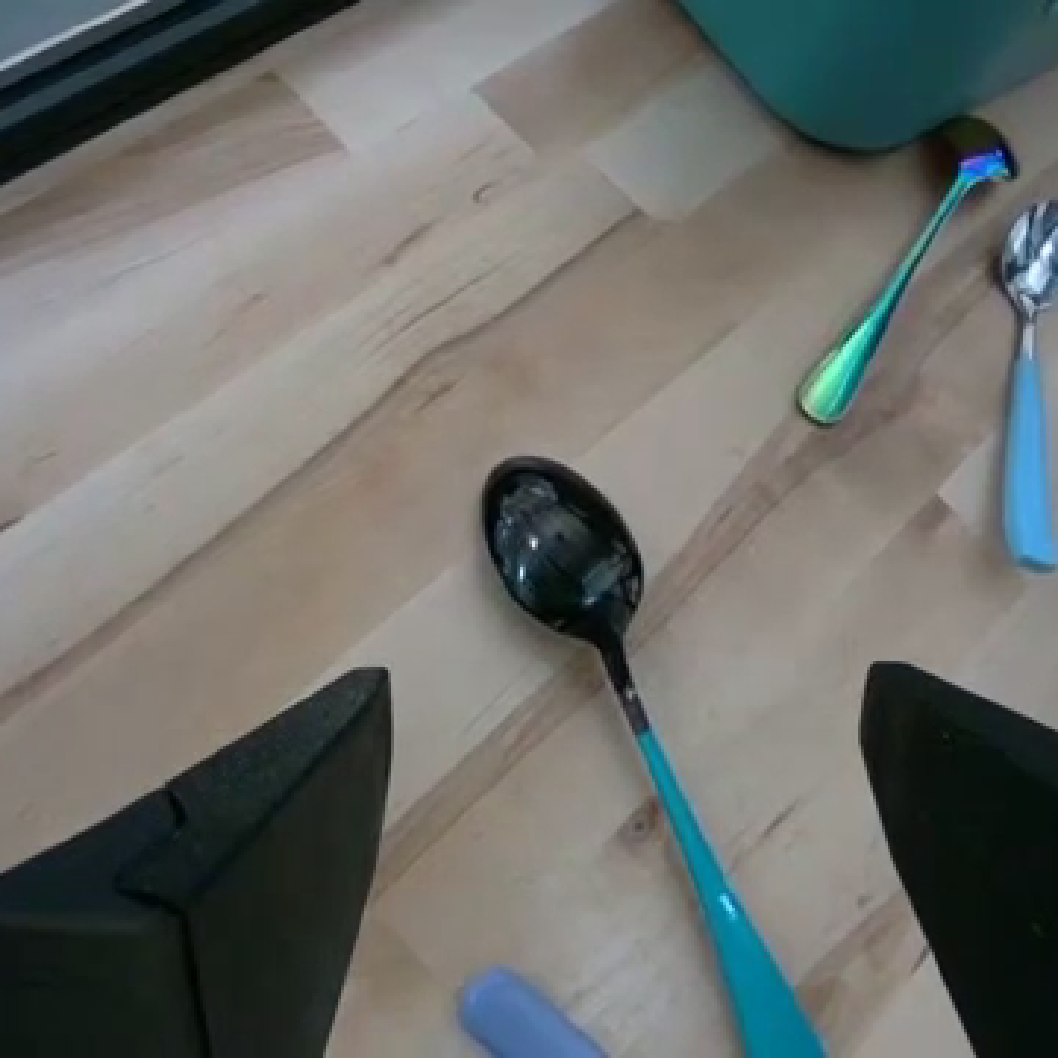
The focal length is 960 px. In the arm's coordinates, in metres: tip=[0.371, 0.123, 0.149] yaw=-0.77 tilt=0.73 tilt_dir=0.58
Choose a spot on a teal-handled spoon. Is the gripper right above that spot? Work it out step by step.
Teal-handled spoon: pixel (565, 553)
Where the gripper would land: (467, 815)
Error right in the image ≈ 0.025 m
Error up in the image ≈ 0.072 m
Image right, in the arm's axes = (cos(yaw), sin(yaw)) = (cos(-0.77), sin(-0.77)) = (0.718, -0.696)
Image up, in the arm's axes = (-sin(yaw), cos(yaw)) = (0.696, 0.718)
Move = error right * image right + error up * image up = 0.025 * (0.718, -0.696) + 0.072 * (0.696, 0.718) = (0.068, 0.034) m
Goal = tip + move = (0.371, 0.123) + (0.068, 0.034) = (0.439, 0.157) m
Distance to move = sqrt(0.068^2 + 0.034^2) = 0.076 m
Lined up (within 0.02 m)? 0.076 >= 0.02, so no
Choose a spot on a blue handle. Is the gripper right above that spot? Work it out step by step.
Blue handle: pixel (1027, 459)
Where the gripper would land: (467, 815)
Error right in the image ≈ 0.189 m
Error up in the image ≈ 0.117 m
Image right, in the arm's axes = (cos(yaw), sin(yaw)) = (cos(-0.77), sin(-0.77)) = (0.718, -0.696)
Image up, in the arm's axes = (-sin(yaw), cos(yaw)) = (0.696, 0.718)
Move = error right * image right + error up * image up = 0.189 * (0.718, -0.696) + 0.117 * (0.696, 0.718) = (0.217, -0.048) m
Goal = tip + move = (0.371, 0.123) + (0.217, -0.048) = (0.588, 0.075) m
Distance to move = sqrt(0.217^2 + (-0.048)^2) = 0.222 m
Lined up (within 0.02 m)? 0.222 >= 0.02, so no
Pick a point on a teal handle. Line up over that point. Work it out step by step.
Teal handle: pixel (839, 371)
Where the gripper would land: (467, 815)
Error right in the image ≈ 0.123 m
Error up in the image ≈ 0.146 m
Image right, in the arm's axes = (cos(yaw), sin(yaw)) = (cos(-0.77), sin(-0.77)) = (0.718, -0.696)
Image up, in the arm's axes = (-sin(yaw), cos(yaw)) = (0.696, 0.718)
Move = error right * image right + error up * image up = 0.123 * (0.718, -0.696) + 0.146 * (0.696, 0.718) = (0.190, 0.019) m
Goal = tip + move = (0.371, 0.123) + (0.190, 0.019) = (0.561, 0.142) m
Distance to move = sqrt(0.190^2 + 0.019^2) = 0.191 m
Lined up to begin with (within 0.02 m)? 0.191 >= 0.02, so no
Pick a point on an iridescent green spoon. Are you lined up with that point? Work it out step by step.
Iridescent green spoon: pixel (988, 166)
Where the gripper would land: (467, 815)
Error right in the image ≈ 0.197 m
Error up in the image ≈ 0.244 m
Image right, in the arm's axes = (cos(yaw), sin(yaw)) = (cos(-0.77), sin(-0.77)) = (0.718, -0.696)
Image up, in the arm's axes = (-sin(yaw), cos(yaw)) = (0.696, 0.718)
Move = error right * image right + error up * image up = 0.197 * (0.718, -0.696) + 0.244 * (0.696, 0.718) = (0.311, 0.038) m
Goal = tip + move = (0.371, 0.123) + (0.311, 0.038) = (0.682, 0.161) m
Distance to move = sqrt(0.311^2 + 0.038^2) = 0.313 m
Lined up (within 0.02 m)? 0.313 >= 0.02, so no
